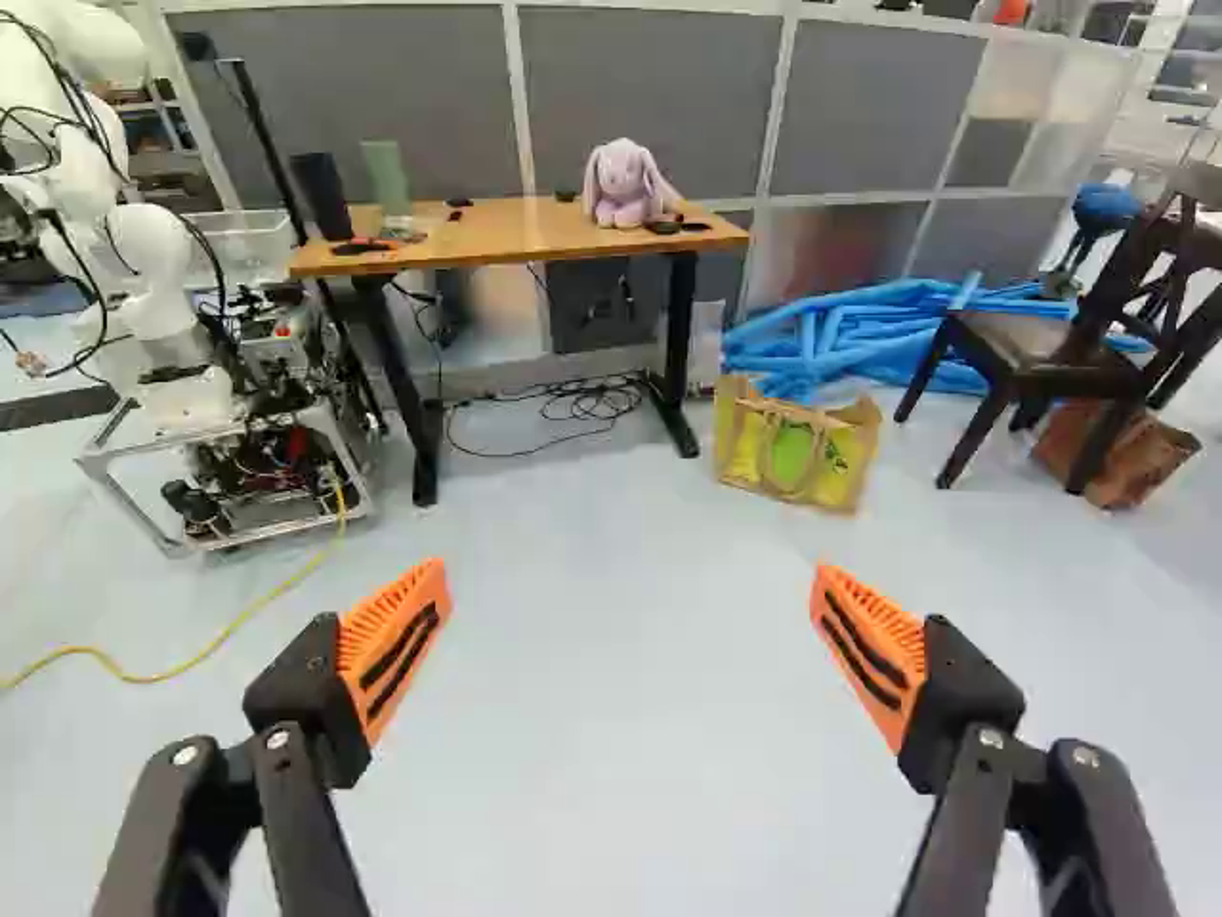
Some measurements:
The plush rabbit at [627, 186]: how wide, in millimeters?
around 209mm
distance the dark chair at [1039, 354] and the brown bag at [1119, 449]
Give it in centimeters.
around 45.3cm
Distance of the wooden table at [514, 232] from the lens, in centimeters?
around 115.1cm
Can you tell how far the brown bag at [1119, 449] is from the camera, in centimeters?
around 137.0cm
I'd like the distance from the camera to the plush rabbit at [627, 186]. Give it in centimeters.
around 113.1cm
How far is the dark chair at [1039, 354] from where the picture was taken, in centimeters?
around 126.7cm
